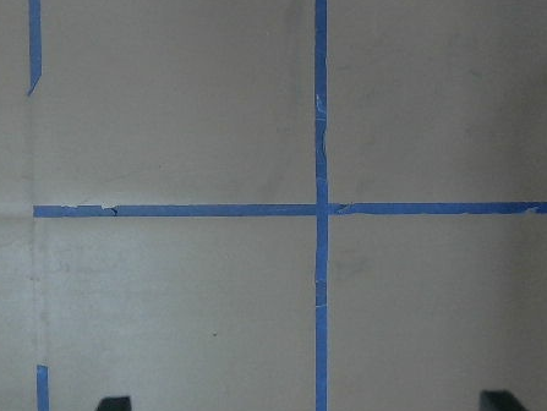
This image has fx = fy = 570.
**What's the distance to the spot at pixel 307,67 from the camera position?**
480 mm

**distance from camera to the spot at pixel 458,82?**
481 mm

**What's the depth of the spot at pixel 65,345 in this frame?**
498 mm

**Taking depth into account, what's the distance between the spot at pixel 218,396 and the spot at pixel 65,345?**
142 mm

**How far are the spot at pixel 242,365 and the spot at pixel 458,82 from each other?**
306 mm

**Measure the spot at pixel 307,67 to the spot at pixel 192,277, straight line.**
206 mm

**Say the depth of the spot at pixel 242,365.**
499 mm

